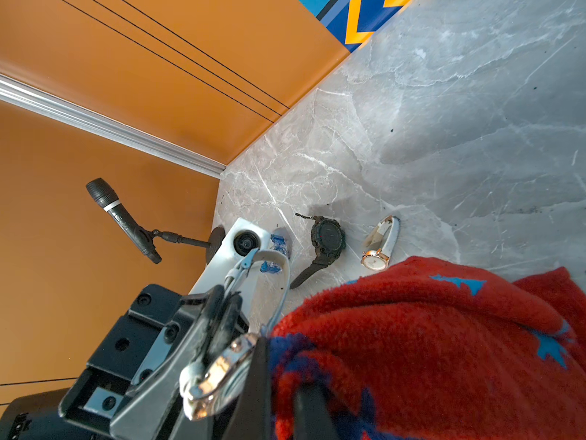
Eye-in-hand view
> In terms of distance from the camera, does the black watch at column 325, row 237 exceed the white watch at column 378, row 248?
Yes
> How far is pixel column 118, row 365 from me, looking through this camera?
0.136 m
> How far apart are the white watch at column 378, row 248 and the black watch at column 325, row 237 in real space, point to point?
0.073 m
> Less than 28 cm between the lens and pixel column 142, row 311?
Yes
